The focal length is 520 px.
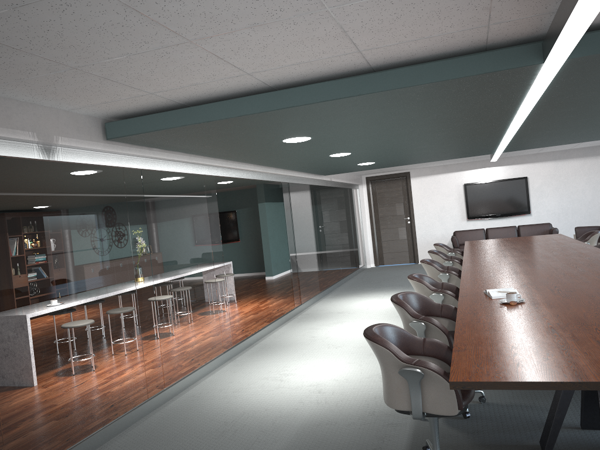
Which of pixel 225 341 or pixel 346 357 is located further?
pixel 225 341

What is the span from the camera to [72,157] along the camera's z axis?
342 cm

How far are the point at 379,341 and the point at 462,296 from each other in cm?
130

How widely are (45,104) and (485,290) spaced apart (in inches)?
121

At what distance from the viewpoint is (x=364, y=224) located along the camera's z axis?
12266 mm

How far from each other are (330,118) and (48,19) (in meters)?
2.09

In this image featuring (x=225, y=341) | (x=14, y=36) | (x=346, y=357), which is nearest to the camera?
(x=14, y=36)

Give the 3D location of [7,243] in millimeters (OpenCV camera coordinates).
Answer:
(-1635, 103, 2908)

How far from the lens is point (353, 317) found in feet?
22.1

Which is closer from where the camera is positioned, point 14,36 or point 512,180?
point 14,36

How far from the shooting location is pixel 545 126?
537 centimetres

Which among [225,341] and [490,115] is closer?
[490,115]

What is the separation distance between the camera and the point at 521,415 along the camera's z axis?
3211mm

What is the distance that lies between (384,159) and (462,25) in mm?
4722

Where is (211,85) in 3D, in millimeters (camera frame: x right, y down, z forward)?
(-527, -826, 3086)

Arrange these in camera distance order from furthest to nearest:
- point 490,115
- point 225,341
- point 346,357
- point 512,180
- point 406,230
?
point 406,230 > point 512,180 > point 225,341 > point 346,357 > point 490,115

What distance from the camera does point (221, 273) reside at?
5.33 metres

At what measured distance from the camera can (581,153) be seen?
1089 centimetres

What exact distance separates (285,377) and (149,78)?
2.78 meters

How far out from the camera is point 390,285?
9.20 meters

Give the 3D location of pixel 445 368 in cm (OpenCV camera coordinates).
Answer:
(77, 76, 276)

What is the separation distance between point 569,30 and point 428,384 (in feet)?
5.39

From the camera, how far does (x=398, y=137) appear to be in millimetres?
5083
